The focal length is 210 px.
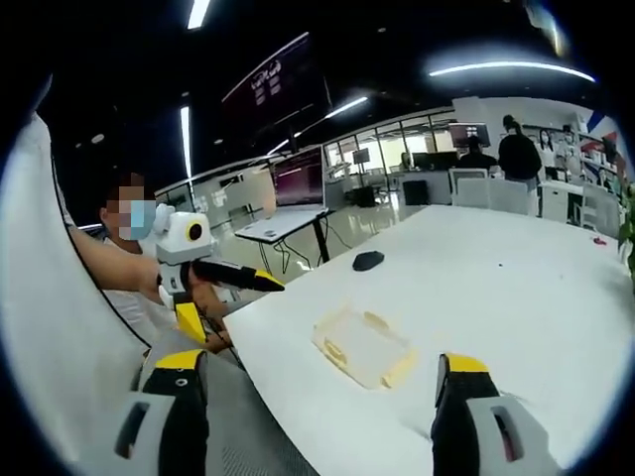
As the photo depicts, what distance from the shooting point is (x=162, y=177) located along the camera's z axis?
12.181ft

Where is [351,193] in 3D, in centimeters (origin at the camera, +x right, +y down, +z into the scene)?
(81.8, -144.7, 497.9)

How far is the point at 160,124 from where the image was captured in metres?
2.203

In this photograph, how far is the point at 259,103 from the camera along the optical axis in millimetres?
664

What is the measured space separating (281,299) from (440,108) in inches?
204.04

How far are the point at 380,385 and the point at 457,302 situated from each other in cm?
23.5

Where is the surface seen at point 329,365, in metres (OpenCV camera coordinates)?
(0.019, 0.187, 0.311)

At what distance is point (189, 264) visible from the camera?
0.256m

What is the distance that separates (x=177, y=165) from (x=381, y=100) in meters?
4.978

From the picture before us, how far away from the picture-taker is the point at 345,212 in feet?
15.440

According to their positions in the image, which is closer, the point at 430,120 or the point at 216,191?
the point at 430,120

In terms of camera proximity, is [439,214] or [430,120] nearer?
[439,214]

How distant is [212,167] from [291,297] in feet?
17.677

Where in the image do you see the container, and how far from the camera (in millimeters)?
[362,347], 329 millimeters

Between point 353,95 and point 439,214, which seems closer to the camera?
point 439,214

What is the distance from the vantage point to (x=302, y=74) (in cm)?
50.8

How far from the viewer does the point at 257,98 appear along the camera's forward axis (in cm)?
66.0

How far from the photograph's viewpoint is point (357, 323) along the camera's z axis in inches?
15.36
